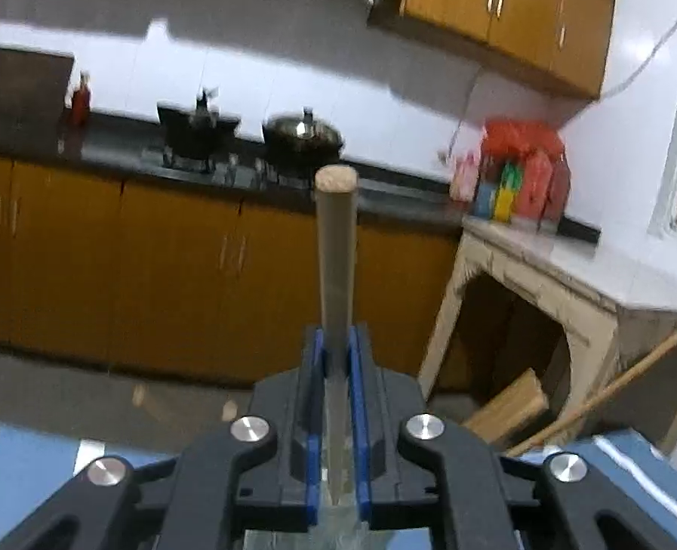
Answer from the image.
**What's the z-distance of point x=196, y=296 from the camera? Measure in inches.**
59.0 inches

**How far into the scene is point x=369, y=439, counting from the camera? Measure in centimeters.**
8.5 centimeters

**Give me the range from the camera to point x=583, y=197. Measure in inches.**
79.2 inches

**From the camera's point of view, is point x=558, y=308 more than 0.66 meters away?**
yep

